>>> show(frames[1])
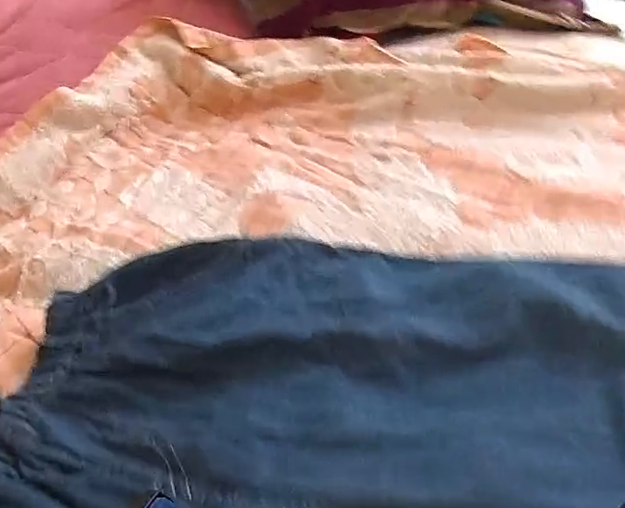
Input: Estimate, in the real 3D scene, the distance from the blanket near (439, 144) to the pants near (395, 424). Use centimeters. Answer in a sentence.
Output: The straight-line distance between the blanket near (439, 144) and the pants near (395, 424) is 29.4 cm.
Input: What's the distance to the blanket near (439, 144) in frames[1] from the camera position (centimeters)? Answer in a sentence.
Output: The blanket near (439, 144) in frames[1] has a depth from the camera of 45.3 cm.
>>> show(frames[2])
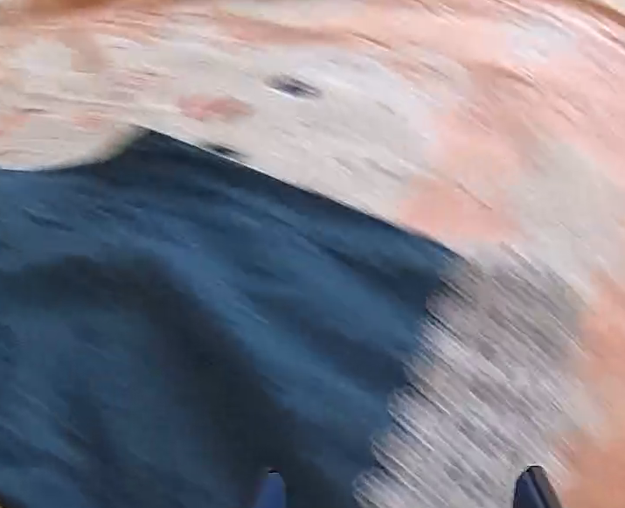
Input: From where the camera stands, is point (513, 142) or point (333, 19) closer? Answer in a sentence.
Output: Of point (513, 142) and point (333, 19), nearest the camera position is point (513, 142).
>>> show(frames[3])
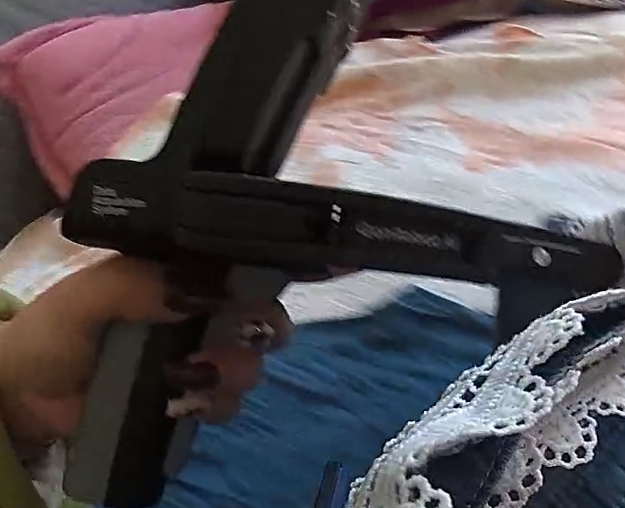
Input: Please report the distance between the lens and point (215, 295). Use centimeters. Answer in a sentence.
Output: The estimated depth of point (215, 295) from the camera is 15.1 cm.
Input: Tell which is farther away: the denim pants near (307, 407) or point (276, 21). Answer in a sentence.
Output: Between the denim pants near (307, 407) and point (276, 21), the one lying at greater depth is the denim pants near (307, 407).
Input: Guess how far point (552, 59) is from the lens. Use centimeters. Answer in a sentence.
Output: The distance from the camera to point (552, 59) is 55.0 cm.
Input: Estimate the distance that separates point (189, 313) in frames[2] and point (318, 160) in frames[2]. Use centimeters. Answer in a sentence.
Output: Measured in 3D, the distance from point (189, 313) in frames[2] to point (318, 160) in frames[2] is 15.7 cm.
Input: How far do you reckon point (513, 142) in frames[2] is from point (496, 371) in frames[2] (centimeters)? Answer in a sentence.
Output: A straight line from point (513, 142) in frames[2] to point (496, 371) in frames[2] would be 23.3 cm long.
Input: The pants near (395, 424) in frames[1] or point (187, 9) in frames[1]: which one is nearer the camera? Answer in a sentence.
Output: Measured from the camera, the closer of the pants near (395, 424) in frames[1] and point (187, 9) in frames[1] is the pants near (395, 424) in frames[1].
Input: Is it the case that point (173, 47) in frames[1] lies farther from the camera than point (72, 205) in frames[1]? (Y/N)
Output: Y
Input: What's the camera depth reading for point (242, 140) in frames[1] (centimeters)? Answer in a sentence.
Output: The camera sees point (242, 140) in frames[1] at a depth of 50.5 cm.
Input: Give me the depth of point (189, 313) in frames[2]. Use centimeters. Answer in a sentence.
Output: The estimated depth of point (189, 313) in frames[2] from the camera is 25.7 cm.
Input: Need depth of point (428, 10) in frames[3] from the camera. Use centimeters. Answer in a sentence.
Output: Point (428, 10) in frames[3] appears at a camera distance of 74.0 cm.
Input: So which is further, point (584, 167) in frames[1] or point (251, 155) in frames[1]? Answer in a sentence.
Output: Between point (251, 155) in frames[1] and point (584, 167) in frames[1], the one that lies farther from the camera is point (251, 155) in frames[1].
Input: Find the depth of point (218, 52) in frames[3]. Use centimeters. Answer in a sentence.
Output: The depth of point (218, 52) in frames[3] is 14.2 cm.
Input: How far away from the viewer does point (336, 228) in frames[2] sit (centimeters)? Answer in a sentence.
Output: Point (336, 228) in frames[2] lies at roughly 29.6 cm from the camera.
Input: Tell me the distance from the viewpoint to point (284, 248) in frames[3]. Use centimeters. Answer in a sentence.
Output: The scene depth at point (284, 248) in frames[3] is 13.0 cm.
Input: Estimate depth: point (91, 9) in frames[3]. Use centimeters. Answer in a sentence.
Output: Relative to the camera, point (91, 9) in frames[3] sits at a depth of 80.1 cm.
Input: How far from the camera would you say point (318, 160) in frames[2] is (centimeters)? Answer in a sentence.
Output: The camera sees point (318, 160) in frames[2] at a depth of 36.8 cm.
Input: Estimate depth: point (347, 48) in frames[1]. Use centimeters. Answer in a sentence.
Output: Relative to the camera, point (347, 48) in frames[1] sits at a depth of 57.3 cm.
